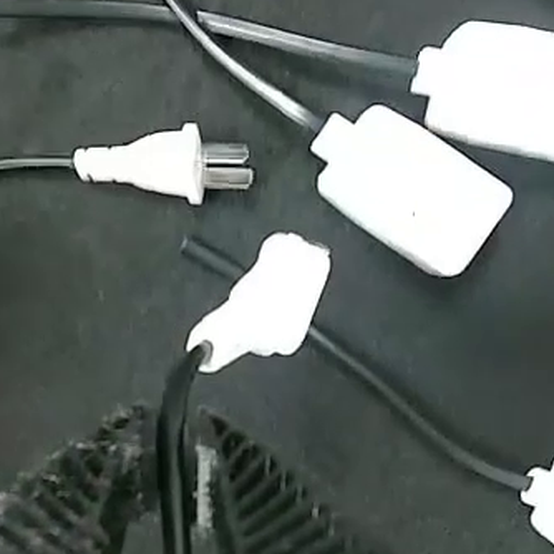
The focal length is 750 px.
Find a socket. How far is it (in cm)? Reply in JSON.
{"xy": [413, 186], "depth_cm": 21.9}
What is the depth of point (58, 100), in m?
0.235
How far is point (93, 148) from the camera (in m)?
0.237
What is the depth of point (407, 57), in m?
0.230
